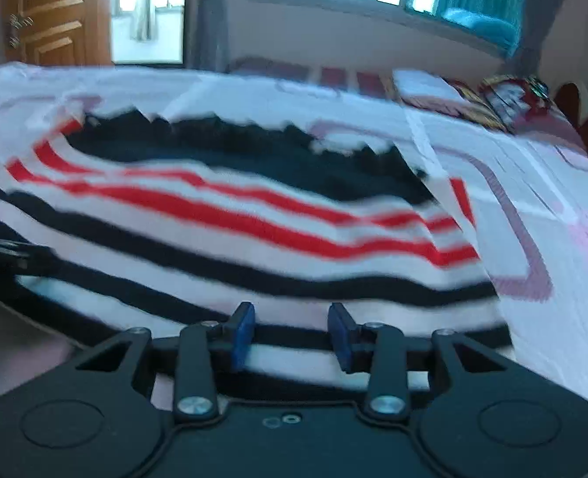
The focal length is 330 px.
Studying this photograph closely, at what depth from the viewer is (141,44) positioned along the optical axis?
9.411 ft

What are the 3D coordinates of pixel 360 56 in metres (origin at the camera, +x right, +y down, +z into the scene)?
(0.384, -1.059, 1.668)

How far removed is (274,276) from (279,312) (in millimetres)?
24

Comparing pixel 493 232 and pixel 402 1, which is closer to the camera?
pixel 493 232

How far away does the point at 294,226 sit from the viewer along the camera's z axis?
222mm

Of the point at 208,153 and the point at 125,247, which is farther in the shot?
the point at 208,153

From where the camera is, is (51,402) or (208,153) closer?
(51,402)

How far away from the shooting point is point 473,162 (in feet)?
1.29

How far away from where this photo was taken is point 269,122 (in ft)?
1.26

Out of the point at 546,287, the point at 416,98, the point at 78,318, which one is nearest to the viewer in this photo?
the point at 78,318

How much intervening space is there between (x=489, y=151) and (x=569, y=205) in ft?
0.52

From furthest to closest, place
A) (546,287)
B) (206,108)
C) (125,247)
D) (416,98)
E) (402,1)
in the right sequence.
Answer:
(402,1) > (416,98) > (206,108) > (546,287) > (125,247)

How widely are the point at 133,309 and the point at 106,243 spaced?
0.05 meters

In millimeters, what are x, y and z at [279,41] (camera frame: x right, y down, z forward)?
(-83, -1139, 1651)

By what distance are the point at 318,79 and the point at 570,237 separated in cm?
150.0

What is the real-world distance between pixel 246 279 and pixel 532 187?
0.43 metres

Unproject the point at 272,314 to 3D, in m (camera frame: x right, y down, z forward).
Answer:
(-0.012, 0.041, 0.175)

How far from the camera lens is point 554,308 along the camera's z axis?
0.22m

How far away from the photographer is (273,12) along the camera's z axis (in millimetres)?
1543

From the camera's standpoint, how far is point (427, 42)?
155.9cm

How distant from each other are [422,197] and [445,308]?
0.12 metres

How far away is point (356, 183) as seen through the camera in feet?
0.91

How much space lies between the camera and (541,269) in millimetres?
254
